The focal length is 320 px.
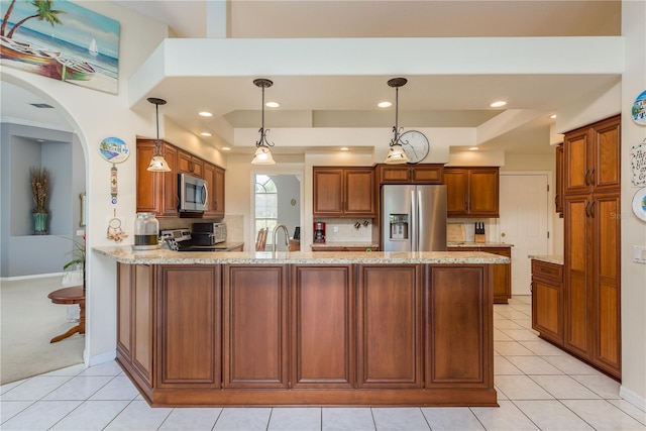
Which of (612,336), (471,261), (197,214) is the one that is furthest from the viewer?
(197,214)

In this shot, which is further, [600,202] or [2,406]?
[600,202]

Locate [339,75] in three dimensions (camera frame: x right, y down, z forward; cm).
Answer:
(13, -105, 241)

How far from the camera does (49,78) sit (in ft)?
8.77

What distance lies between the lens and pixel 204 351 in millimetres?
2299

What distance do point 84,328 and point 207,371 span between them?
2153 mm

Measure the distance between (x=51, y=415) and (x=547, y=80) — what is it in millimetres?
4290

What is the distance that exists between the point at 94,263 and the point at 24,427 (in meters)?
1.26

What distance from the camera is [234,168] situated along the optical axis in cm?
572

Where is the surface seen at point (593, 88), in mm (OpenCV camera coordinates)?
(2176, -1025, 2588)

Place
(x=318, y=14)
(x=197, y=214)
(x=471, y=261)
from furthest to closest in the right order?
(x=197, y=214)
(x=318, y=14)
(x=471, y=261)

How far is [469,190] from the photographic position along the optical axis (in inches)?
203

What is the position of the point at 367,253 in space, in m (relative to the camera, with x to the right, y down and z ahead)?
(0.35, 0.30, 2.50)

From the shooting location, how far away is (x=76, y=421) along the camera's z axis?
2094 millimetres

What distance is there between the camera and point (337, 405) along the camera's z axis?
2.26 metres

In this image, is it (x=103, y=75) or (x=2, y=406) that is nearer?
(x=2, y=406)

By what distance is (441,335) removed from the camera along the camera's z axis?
7.50 ft

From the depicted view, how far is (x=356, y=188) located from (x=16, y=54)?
3965 millimetres

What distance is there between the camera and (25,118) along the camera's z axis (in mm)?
5938

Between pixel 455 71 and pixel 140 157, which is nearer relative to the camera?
pixel 455 71

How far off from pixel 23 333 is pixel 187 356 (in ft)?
8.79

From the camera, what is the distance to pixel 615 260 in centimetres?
256

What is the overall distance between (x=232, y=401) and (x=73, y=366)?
1673 mm
